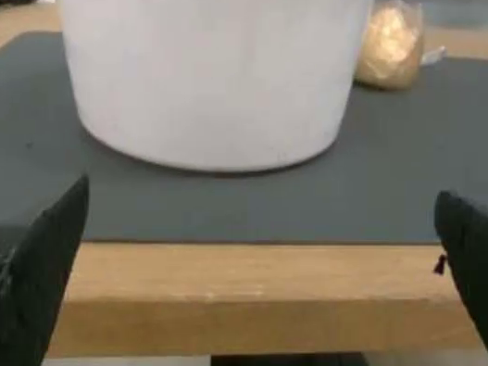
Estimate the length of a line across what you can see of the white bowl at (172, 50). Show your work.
Real span ~ 18.4 cm
Edge pixels: (64, 39), (353, 69)
Span in the image = sqrt((353 - 64)**2 + (69 - 39)**2) = 291 px
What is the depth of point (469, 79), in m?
0.527
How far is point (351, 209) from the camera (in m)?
0.268
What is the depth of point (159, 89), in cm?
25.6
